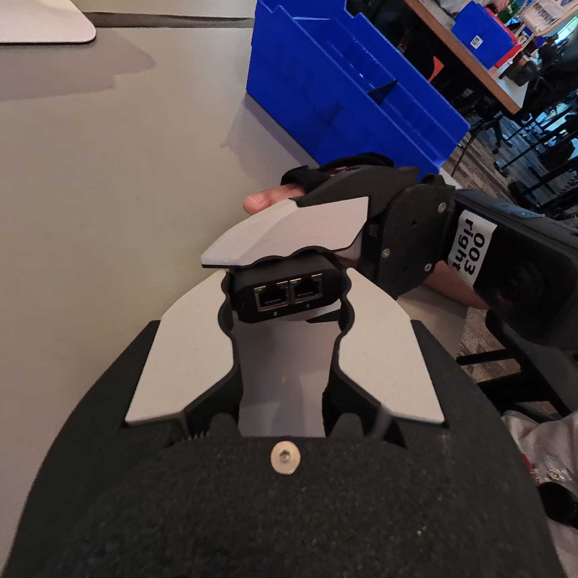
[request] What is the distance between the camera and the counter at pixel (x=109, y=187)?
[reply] 208 millimetres.
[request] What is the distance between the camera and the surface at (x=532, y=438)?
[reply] 305 millimetres.
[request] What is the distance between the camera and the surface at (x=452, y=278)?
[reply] 307 millimetres.
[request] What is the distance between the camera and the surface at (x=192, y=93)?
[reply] 297 millimetres.
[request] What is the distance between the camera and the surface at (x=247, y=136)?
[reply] 307 millimetres.
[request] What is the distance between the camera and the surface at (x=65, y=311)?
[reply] 162 millimetres.
